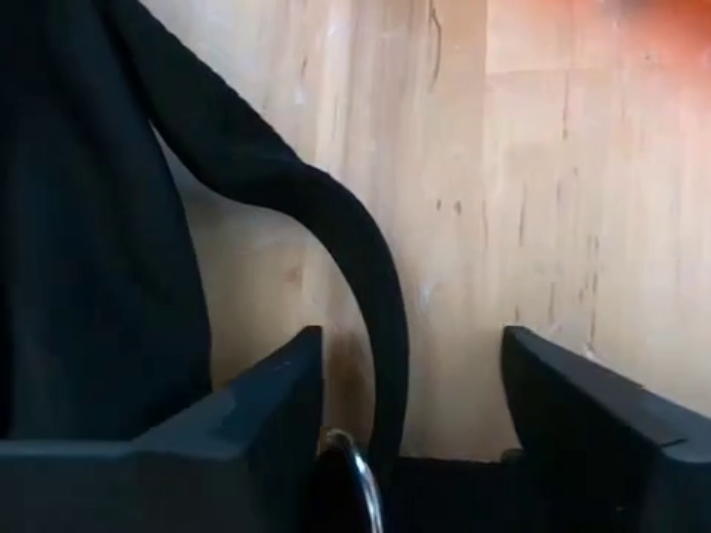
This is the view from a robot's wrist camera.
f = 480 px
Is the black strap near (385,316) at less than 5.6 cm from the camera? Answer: No.
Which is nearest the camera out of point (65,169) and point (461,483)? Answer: point (461,483)
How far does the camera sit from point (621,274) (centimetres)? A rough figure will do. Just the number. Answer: 11
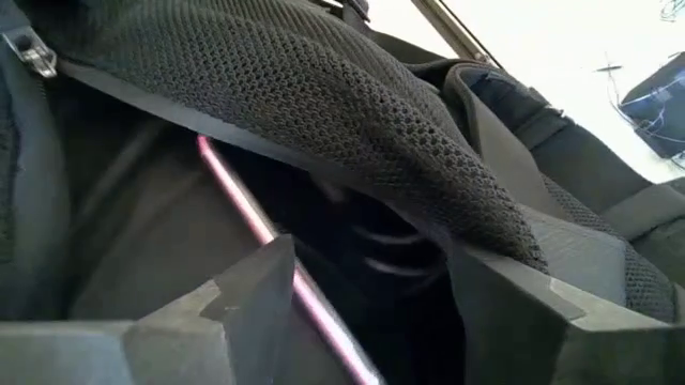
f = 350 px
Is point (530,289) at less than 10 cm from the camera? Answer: Yes.
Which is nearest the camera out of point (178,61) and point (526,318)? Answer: point (526,318)
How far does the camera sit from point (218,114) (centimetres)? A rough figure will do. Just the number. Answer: 9
